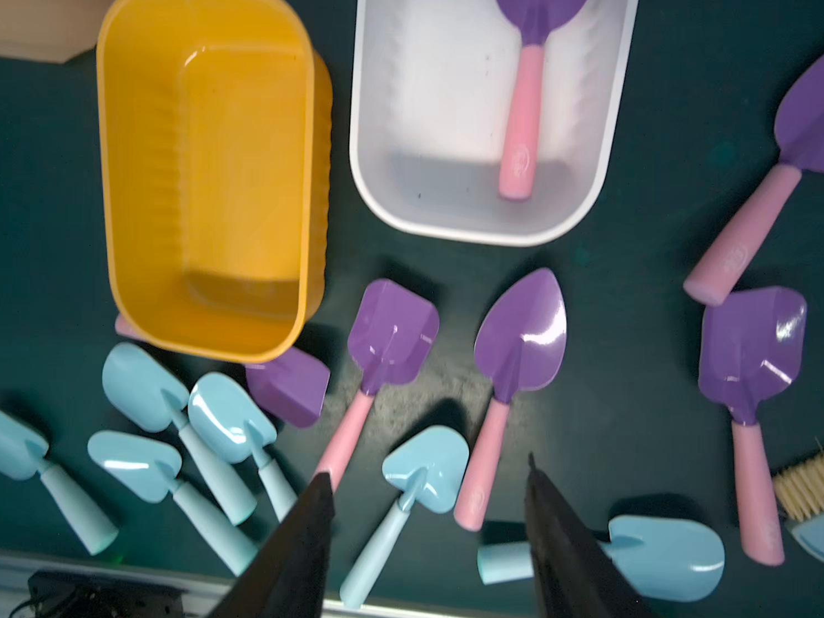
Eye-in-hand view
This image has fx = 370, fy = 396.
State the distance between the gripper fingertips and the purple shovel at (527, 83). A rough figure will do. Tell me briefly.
Looks like 10 in.
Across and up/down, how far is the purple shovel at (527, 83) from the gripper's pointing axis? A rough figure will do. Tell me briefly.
It's 3 in to the right and 4 in up.
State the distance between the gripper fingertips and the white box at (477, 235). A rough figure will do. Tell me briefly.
Looks like 7 in.
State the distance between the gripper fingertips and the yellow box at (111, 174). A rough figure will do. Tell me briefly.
Looks like 13 in.
